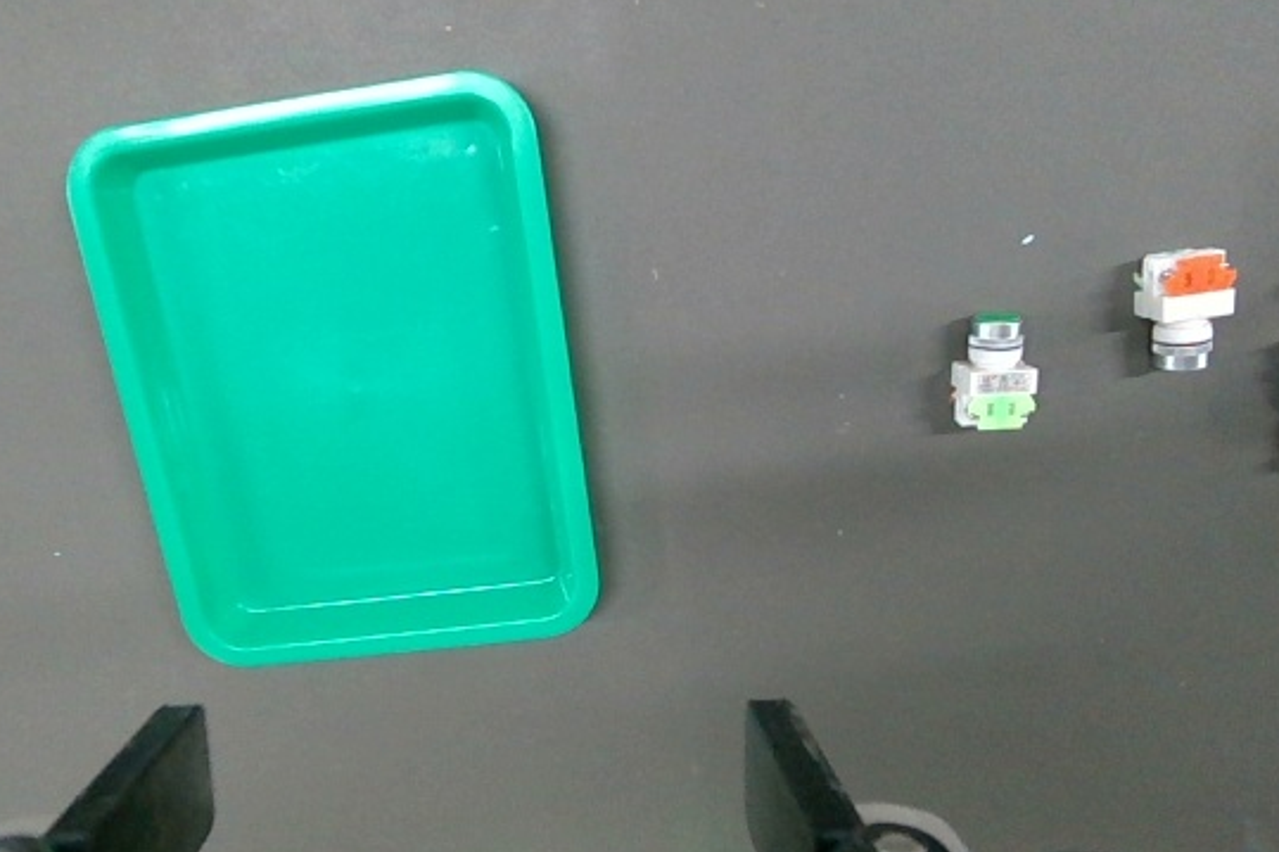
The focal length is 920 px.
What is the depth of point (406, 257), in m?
0.534
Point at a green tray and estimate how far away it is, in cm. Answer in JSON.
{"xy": [323, 276], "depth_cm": 54.0}
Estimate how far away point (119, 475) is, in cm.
58.5
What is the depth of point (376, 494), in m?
0.577
